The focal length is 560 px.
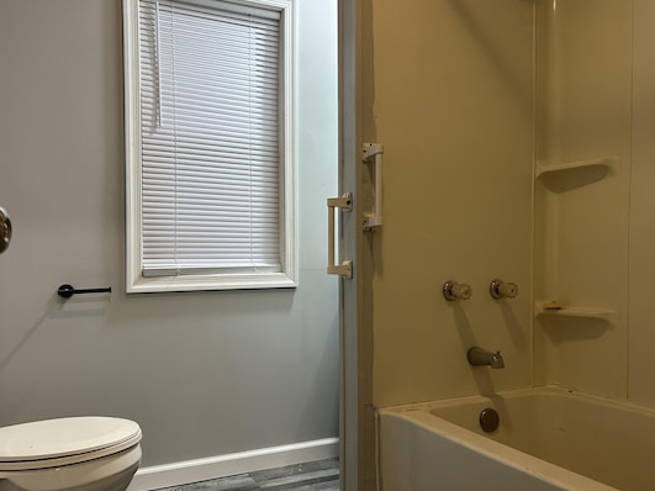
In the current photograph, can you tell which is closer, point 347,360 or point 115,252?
point 347,360

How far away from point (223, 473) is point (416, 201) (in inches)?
61.6

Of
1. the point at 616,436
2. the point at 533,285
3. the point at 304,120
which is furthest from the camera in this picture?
the point at 304,120

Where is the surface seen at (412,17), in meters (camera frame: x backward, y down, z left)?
(-2.05, -0.83, -0.31)

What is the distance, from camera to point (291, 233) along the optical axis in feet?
9.14

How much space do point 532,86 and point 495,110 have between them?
0.73ft

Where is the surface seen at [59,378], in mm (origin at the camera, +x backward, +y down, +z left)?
(-2321, 549, 1106)

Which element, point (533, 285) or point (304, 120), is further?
point (304, 120)

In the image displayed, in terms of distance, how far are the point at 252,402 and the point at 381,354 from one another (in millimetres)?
970

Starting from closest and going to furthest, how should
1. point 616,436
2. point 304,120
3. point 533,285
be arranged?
point 616,436, point 533,285, point 304,120

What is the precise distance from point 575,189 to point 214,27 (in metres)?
1.79

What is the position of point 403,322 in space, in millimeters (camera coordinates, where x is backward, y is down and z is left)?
(-2018, 282, -280)

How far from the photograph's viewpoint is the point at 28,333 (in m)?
2.28

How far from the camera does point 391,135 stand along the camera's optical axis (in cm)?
201

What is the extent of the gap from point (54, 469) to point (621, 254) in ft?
6.42

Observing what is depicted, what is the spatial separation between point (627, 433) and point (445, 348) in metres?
0.68

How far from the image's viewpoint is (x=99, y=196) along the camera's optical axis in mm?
2417

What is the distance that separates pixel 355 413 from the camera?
77.1 inches

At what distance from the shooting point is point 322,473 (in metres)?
2.63

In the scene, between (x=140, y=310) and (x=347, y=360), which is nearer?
(x=347, y=360)

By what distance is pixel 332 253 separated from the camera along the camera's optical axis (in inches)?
80.2

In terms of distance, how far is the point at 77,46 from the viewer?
7.81ft

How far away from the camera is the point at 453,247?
2110 millimetres
